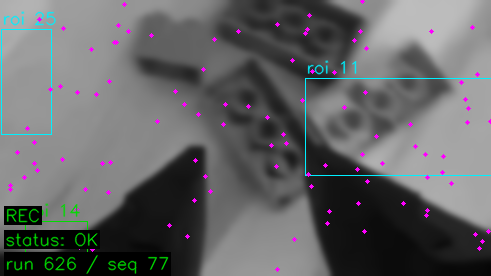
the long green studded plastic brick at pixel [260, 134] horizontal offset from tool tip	9 mm right
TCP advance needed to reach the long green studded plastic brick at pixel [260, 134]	78 mm
